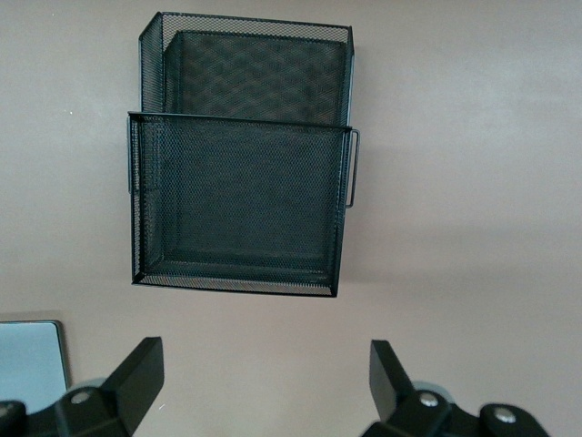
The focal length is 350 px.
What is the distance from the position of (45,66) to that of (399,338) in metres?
0.700

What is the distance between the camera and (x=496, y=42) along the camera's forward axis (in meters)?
0.514

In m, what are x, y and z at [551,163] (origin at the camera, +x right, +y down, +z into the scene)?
(0.403, -0.088, 0.544)

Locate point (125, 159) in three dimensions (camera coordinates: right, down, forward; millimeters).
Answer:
(-259, -93, 541)

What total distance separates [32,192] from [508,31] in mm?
765

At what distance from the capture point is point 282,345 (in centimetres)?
59.8

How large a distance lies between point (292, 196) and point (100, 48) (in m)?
0.357

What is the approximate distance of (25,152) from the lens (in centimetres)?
53.9

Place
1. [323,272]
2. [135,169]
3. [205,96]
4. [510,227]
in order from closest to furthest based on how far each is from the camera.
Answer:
[135,169] → [323,272] → [205,96] → [510,227]

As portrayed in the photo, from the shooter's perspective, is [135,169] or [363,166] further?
[363,166]

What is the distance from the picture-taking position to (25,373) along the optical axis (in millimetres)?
593

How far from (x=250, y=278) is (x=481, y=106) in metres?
0.428

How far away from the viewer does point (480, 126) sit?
0.534 m

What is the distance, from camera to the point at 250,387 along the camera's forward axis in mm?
613

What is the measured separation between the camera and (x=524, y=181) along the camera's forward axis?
1.802 feet

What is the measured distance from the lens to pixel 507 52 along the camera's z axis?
1.694ft

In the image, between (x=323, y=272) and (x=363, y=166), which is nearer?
(x=323, y=272)

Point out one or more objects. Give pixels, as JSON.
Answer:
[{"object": "two-tier black mesh tray", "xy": [241, 127]}]
